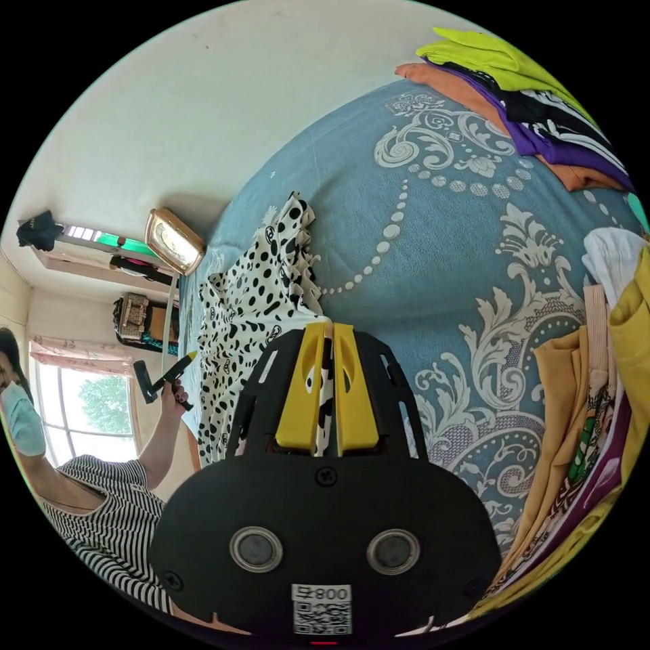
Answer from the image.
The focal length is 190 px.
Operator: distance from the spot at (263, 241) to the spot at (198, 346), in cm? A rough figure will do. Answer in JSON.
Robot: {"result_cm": 54}
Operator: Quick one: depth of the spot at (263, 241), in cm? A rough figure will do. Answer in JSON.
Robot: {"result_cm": 37}
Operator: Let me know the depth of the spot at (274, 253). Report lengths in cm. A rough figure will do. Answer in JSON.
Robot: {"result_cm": 33}
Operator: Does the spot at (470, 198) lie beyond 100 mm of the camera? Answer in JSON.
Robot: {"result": true}
